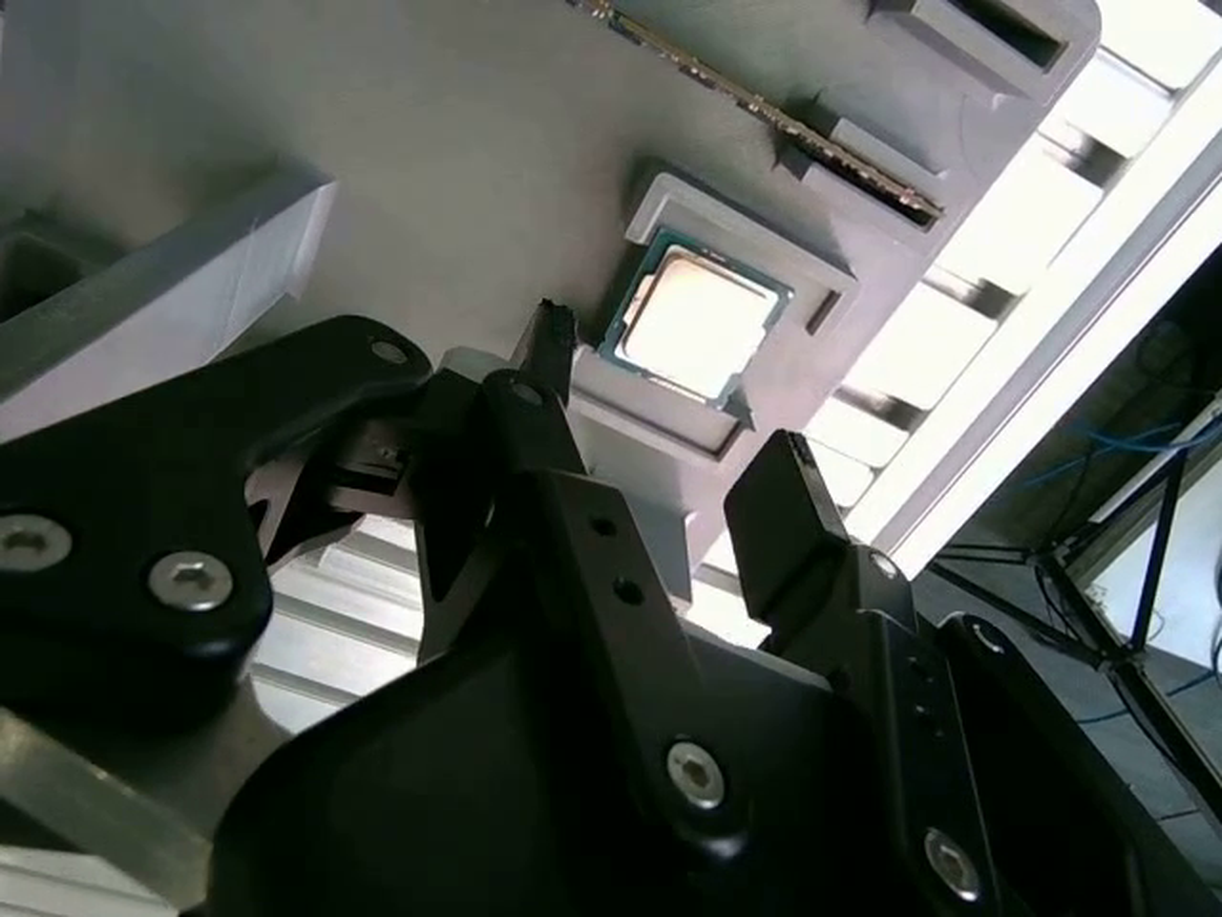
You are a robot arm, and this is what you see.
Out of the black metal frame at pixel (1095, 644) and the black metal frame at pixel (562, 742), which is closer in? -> The black metal frame at pixel (562, 742)
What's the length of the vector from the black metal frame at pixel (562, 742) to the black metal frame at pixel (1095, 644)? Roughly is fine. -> 1195 millimetres
